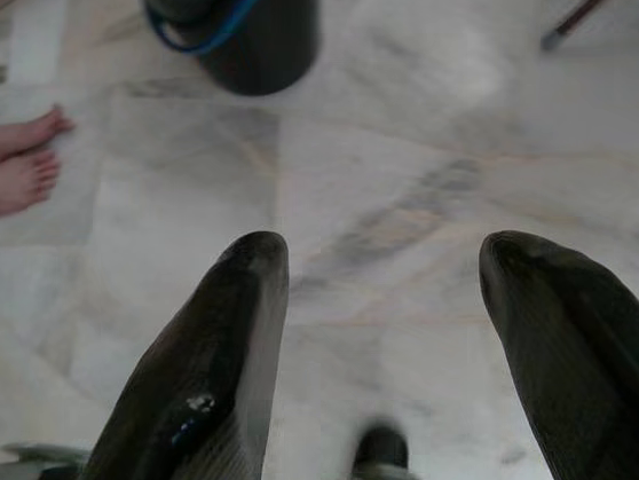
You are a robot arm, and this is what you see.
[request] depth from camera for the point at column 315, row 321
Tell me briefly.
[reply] About 70.9 cm from the camera.
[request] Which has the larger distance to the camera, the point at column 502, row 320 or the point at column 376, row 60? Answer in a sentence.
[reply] The point at column 376, row 60 is the more distant one.
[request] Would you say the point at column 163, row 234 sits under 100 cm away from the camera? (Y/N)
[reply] Y
